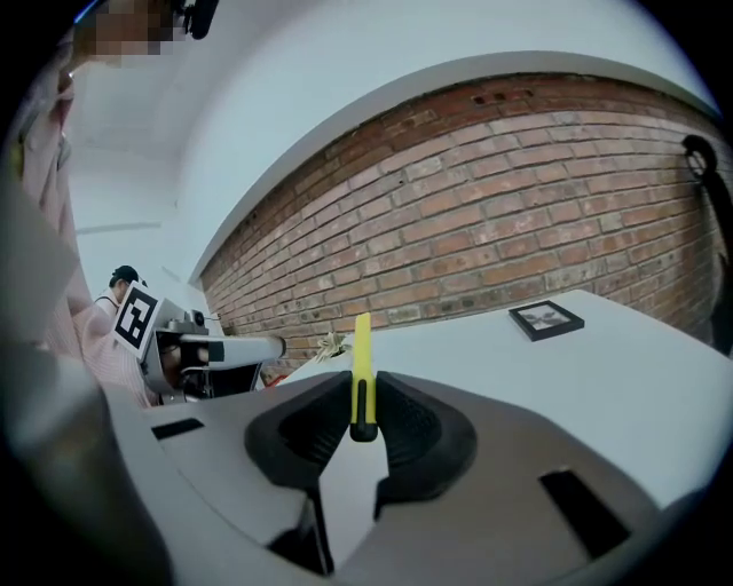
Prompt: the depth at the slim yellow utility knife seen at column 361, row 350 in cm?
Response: 11.8 centimetres

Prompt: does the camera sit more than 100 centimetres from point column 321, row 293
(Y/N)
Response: N

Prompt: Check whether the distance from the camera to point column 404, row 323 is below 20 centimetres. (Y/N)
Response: N

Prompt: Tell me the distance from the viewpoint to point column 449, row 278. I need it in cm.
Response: 46.4 centimetres

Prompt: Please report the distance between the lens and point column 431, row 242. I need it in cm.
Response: 46.8 centimetres

